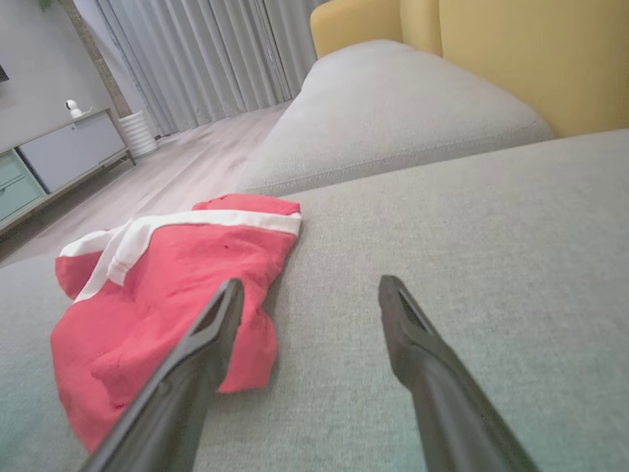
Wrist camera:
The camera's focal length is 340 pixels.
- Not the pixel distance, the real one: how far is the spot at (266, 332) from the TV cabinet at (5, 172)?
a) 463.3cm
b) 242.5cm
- b
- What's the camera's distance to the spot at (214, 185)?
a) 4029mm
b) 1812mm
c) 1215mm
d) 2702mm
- b
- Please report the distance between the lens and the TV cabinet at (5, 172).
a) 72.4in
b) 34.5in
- a
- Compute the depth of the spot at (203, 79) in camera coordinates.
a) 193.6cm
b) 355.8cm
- b
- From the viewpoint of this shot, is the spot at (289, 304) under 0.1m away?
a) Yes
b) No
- b
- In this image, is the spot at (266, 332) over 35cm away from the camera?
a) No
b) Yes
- a
